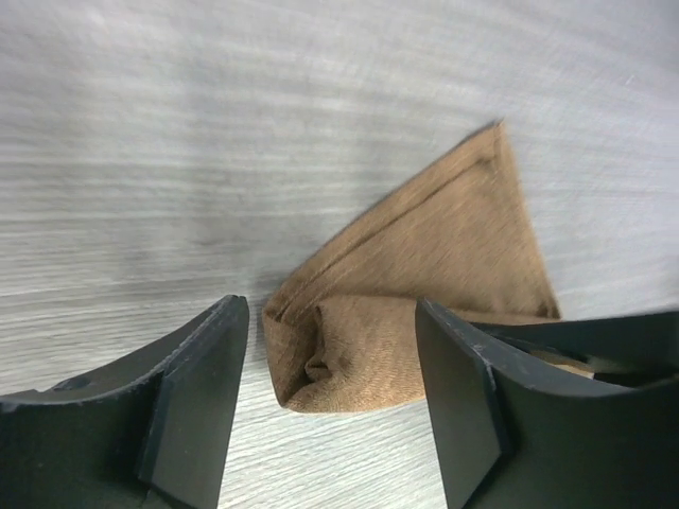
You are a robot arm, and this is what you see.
| the tan-brown napkin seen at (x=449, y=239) along-axis offset from the jaw tips | 0.09 meters |
